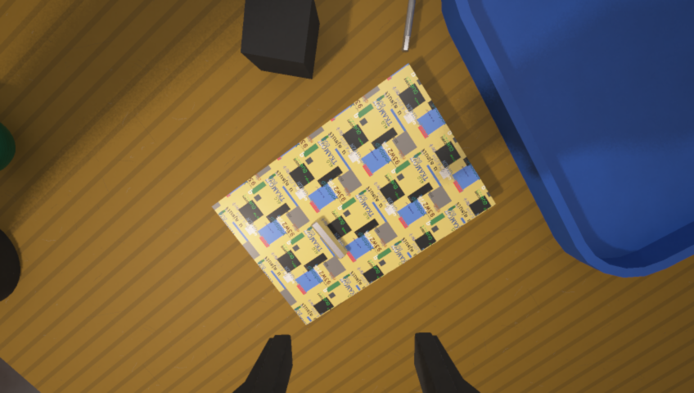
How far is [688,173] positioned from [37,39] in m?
0.539

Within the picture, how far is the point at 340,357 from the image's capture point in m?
0.261

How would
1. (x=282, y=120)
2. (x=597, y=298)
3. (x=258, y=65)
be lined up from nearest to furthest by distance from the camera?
1. (x=258, y=65)
2. (x=282, y=120)
3. (x=597, y=298)

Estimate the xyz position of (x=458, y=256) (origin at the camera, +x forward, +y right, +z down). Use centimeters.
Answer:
(24.3, 10.0, 5.4)

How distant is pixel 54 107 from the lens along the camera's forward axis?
0.224 m

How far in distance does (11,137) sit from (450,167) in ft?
1.143

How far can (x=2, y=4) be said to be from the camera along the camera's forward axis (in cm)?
21.1

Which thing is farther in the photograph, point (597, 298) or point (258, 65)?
point (597, 298)

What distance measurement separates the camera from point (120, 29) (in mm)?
214

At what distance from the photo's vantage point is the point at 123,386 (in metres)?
0.269

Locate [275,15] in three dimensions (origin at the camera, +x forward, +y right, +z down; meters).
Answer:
(0.173, -0.046, -0.115)

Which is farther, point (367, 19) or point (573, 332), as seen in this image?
point (573, 332)

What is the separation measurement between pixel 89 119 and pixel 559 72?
0.382m

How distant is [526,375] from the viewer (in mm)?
263

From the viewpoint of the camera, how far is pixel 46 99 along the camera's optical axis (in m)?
0.223

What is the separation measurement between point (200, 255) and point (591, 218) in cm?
34.3

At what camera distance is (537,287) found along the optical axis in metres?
0.247
